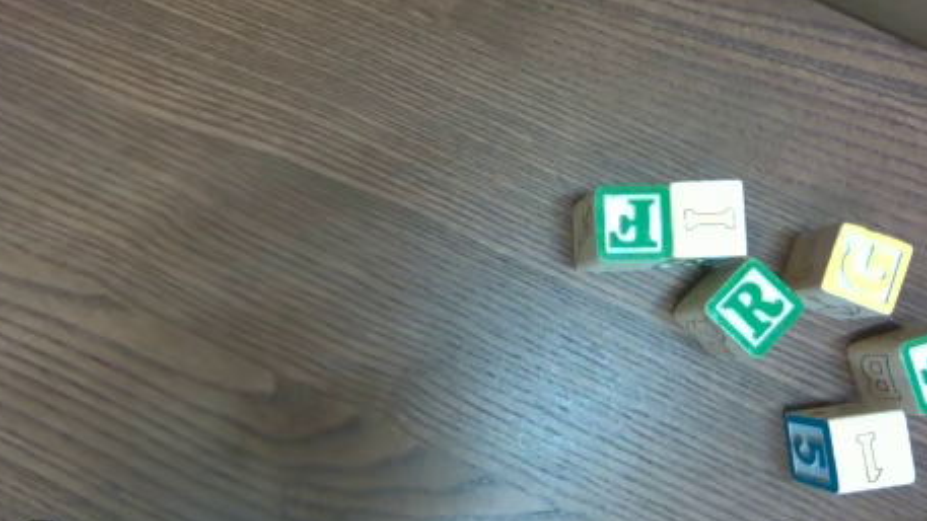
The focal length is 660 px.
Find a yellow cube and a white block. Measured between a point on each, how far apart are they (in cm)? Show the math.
Yellow cube: at (848, 264), depth ≈ 25.8 cm
White block: at (848, 438), depth ≈ 25.4 cm
Offset across the image ≈ 6.8 cm
Depth offset = 25.8 - 25.4 = 0.4 cm
Distance = sqrt(offset across the image^2 + depth offset^2) = sqrt(6.8^2 + 0.4^2) = 6.8 cm
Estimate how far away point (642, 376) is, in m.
0.28
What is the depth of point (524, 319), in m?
0.29
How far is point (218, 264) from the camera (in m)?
0.28
